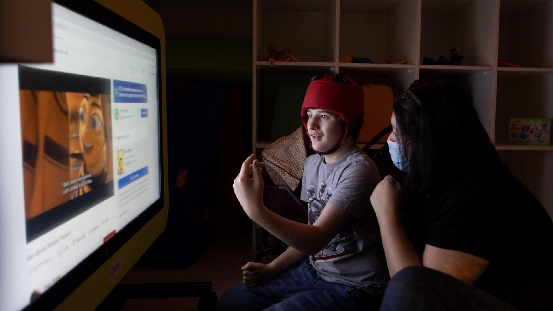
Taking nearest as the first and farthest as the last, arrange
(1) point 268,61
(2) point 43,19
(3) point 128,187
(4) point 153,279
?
1. (2) point 43,19
2. (3) point 128,187
3. (4) point 153,279
4. (1) point 268,61

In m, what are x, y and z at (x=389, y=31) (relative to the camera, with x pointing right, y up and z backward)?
(0.69, 0.75, -2.35)

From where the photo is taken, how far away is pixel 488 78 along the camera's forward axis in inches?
77.6

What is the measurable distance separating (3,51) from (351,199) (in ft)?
3.03

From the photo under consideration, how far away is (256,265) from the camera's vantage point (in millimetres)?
1163

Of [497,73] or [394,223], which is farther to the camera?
[497,73]

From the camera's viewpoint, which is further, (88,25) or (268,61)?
(268,61)

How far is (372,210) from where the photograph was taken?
1.12 meters

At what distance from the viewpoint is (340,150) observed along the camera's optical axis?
1204 millimetres

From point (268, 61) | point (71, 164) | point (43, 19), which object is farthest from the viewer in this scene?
point (268, 61)

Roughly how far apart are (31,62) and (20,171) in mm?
265

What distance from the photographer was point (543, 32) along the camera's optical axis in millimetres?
2119

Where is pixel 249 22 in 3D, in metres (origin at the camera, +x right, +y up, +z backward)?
(-0.16, 0.80, -2.32)

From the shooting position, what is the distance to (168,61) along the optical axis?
202 cm

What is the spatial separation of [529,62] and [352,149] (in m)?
1.69

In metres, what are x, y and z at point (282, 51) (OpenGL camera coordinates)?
(0.03, 0.55, -2.04)

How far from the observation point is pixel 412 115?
0.84 metres

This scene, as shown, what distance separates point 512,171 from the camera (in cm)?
241

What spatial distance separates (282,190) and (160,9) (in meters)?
1.37

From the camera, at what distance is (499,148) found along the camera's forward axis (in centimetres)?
196

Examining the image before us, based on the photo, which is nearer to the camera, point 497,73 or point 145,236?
point 145,236

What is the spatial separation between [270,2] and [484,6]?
1121mm

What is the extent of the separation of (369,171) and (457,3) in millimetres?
1583
